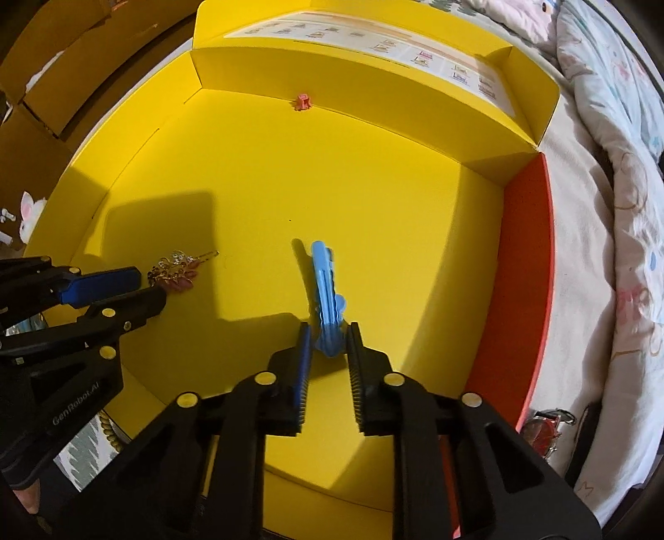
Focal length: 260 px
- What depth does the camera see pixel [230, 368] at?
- 12.1 cm or so.
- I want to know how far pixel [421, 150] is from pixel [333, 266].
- My estimate is 11.9 cm.
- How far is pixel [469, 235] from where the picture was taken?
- Approximately 15.2 cm.
